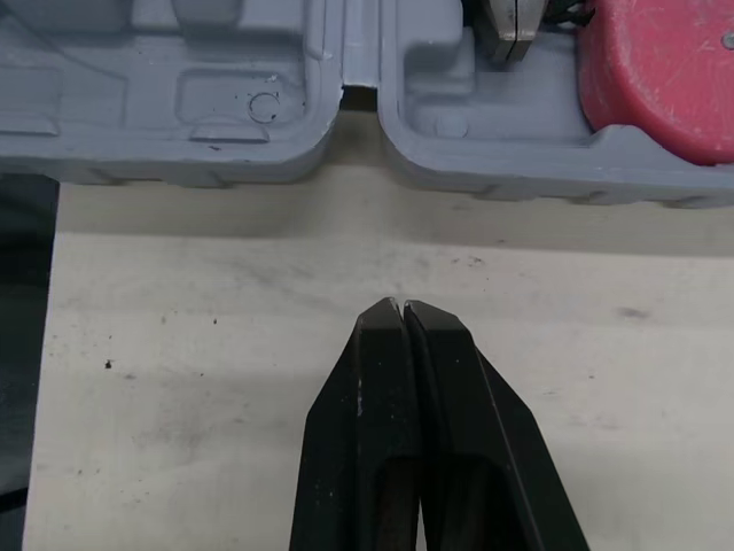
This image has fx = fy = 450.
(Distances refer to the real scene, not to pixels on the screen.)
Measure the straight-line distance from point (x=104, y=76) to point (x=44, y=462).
Approximately 9.1 cm.
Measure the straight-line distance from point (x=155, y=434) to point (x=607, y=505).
Approximately 10.9 cm.
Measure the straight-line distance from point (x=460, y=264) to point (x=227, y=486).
Approximately 7.6 cm.
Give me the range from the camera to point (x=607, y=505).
Approximately 10.8 cm.
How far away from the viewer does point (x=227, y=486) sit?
Approximately 10.1 cm.
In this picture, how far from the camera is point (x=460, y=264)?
Approximately 11.5 cm.
